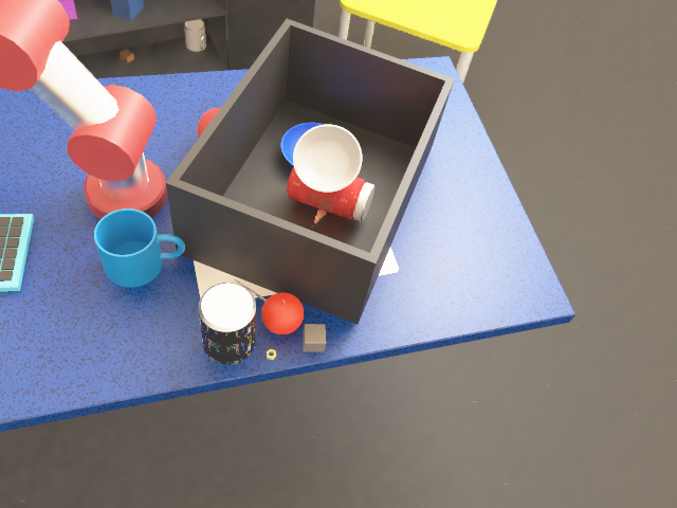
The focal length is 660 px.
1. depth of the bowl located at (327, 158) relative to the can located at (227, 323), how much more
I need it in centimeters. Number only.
18.9
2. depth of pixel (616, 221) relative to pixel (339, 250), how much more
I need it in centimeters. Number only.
133.7
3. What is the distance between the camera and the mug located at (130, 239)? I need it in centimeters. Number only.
101.9
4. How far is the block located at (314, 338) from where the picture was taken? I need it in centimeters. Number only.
93.6
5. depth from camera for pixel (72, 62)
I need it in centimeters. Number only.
86.1
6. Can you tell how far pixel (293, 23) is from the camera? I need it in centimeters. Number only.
110.0
